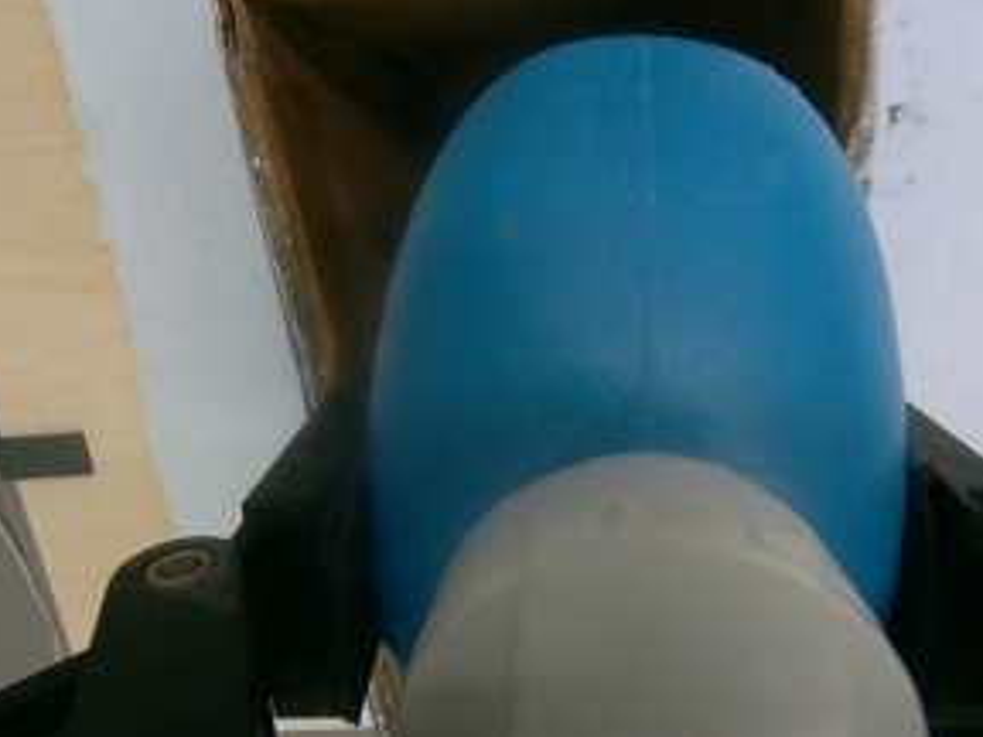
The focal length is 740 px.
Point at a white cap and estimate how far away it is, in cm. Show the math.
Pixel: (657, 649)
Endpoints: (431, 619), (872, 619)
Size in the image = 872 - 431 = 441 px
Physical size: about 3.3 cm
Distance = focal length * physical size / size in the image = 740 * 3.3 / 441 = 5.5 cm
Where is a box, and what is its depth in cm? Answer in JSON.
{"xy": [370, 76], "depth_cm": 18.9}
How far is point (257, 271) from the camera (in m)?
0.297
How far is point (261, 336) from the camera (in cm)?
30.5
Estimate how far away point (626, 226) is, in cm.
7.1
